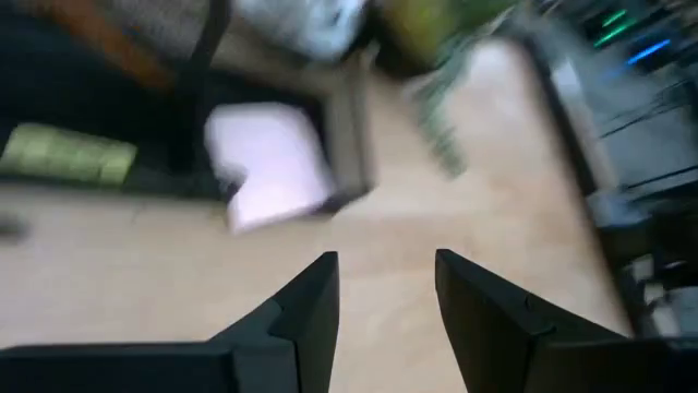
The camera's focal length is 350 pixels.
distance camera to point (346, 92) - 0.258 m
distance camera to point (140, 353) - 0.035 m
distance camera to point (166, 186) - 0.194 m
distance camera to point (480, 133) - 0.431 m
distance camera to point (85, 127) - 0.187 m
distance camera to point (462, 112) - 0.423 m
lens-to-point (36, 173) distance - 0.167 m
